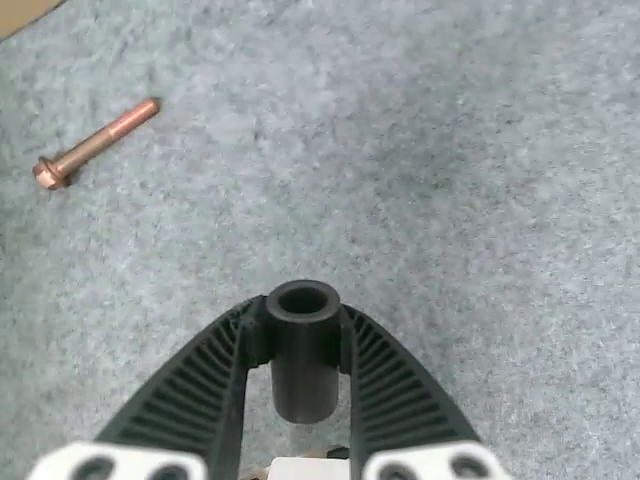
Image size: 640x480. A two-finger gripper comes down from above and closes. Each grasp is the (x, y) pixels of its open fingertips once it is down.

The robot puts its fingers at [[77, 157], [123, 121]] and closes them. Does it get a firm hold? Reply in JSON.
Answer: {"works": false, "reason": "too_narrow"}

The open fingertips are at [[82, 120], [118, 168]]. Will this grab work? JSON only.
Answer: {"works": true}

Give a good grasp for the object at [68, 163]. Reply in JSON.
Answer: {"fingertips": [[85, 122], [120, 163]]}

